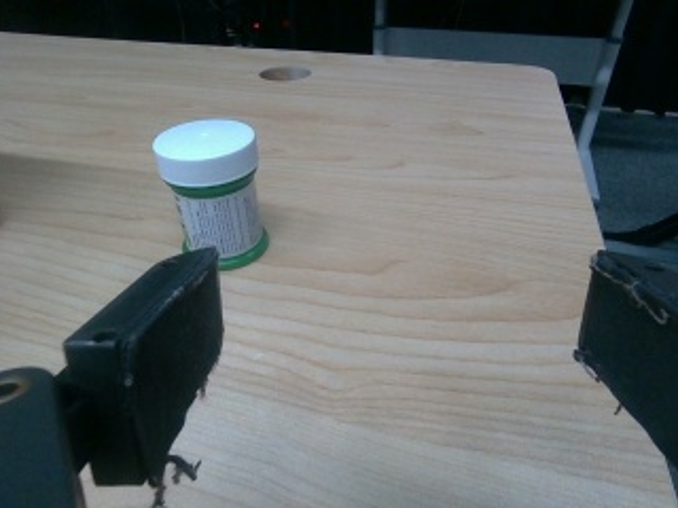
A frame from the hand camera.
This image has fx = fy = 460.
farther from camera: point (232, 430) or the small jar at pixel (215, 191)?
The small jar at pixel (215, 191)
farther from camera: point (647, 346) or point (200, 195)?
Point (200, 195)
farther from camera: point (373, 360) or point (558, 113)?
Point (558, 113)
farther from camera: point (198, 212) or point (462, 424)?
Point (198, 212)
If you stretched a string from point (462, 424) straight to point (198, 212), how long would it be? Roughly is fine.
Roughly 13 cm
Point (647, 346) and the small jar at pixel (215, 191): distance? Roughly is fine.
Roughly 15 cm
